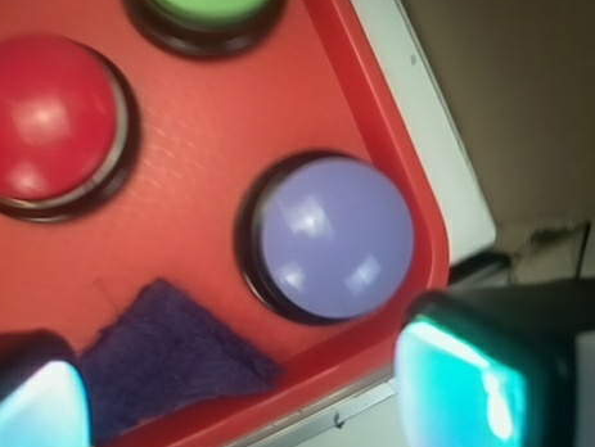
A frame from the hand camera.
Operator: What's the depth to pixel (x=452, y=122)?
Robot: 25.0 centimetres.
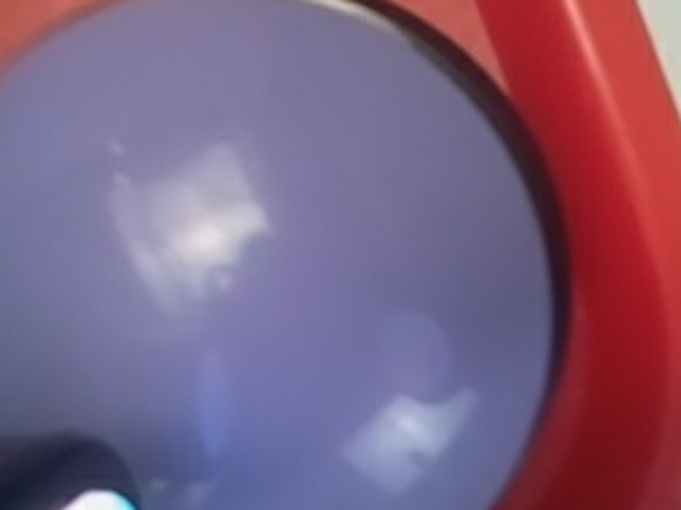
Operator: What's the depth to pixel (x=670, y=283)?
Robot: 9.5 centimetres.
